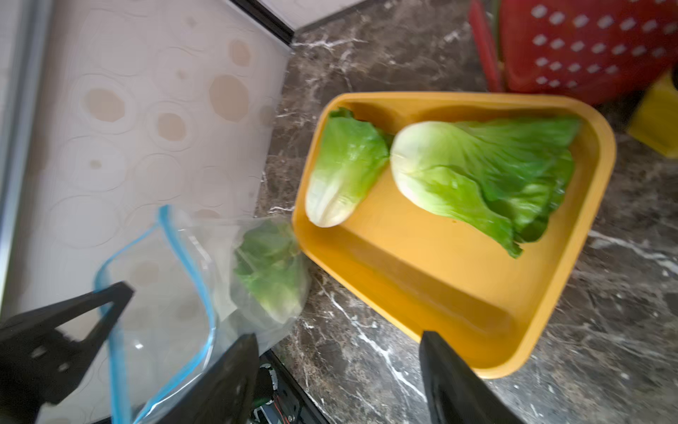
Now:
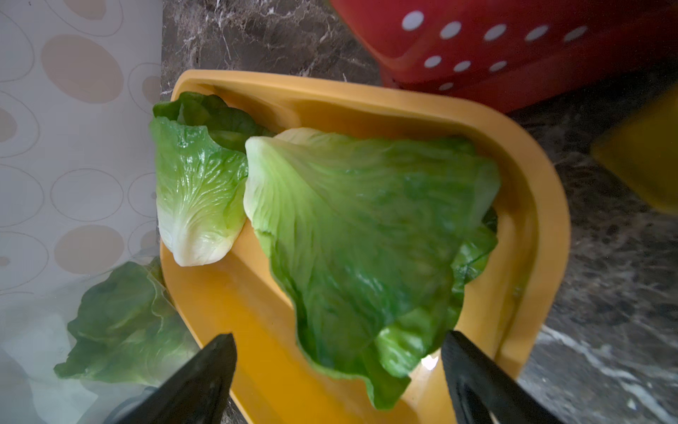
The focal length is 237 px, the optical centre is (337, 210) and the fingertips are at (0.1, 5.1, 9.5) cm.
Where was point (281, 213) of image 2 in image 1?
[450, 153]
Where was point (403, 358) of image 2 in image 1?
[530, 208]
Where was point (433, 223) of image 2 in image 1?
[550, 139]
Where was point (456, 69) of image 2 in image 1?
[550, 84]
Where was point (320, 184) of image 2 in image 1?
[478, 135]
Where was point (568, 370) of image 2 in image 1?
[622, 261]
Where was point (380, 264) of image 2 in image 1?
[523, 158]
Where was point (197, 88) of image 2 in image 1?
[345, 105]
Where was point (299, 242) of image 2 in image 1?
[469, 160]
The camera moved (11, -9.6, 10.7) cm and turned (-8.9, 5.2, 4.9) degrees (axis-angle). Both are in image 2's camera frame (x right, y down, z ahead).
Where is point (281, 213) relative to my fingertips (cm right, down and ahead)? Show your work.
Match in image 1: (450, 153)
Lens distortion: small
Without the rotation = (450, 153) rotated by (8.9, -5.2, -4.9) degrees = (423, 106)
Disparity in x = 423 − 281 = 142 px
Pixels from centre = 423 − 337 = 86 px
Depth = (focal length × move right − pixels from centre × move ahead) ÷ disparity = (237 × 11 − 86 × 10.7) ÷ 142 = (2607 − 920.2) ÷ 142 = 1686.8 ÷ 142 = 11.9 cm
Right of the camera = (x − centre x) × depth ÷ focal length = (281 − 337) × 11.9 ÷ 237 = -2.8 cm
Down from the camera = (y − centre y) × depth ÷ focal length = (213 − 210) × 11.9 ÷ 237 = 0.2 cm
Offset = (right, down, depth) − fingertips = (-2.8, 0.2, 11.9) − (0.1, 5.1, 9.5) = (-2.9, -4.9, 2.4) cm
Between the fingers? no
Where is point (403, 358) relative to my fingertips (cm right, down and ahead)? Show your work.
Match in image 1: (530, 208)
Lens distortion: small
Without the rotation = (530, 208) rotated by (8.9, -5.2, -4.9) degrees = (497, 157)
Disparity in y = 157 − 358 = -201 px
Pixels from centre = 157 − 210 = -53 px
Depth = (focal length × move down − pixels from centre × move ahead) ÷ disparity = (237 × (-9.6) − (-53) × 10.7) ÷ (-201) = (-2275.2 − (-567.1)) ÷ (-201) = -1708.1 ÷ (-201) = 8.5 cm
Right of the camera ≈ 2.3 cm
Down from the camera ≈ 4.9 cm
Offset = (right, down, depth) − fingertips = (2.3, 4.9, 8.5) − (0.1, 5.1, 9.5) = (2.2, -0.2, -1.0) cm
Between the fingers? maybe
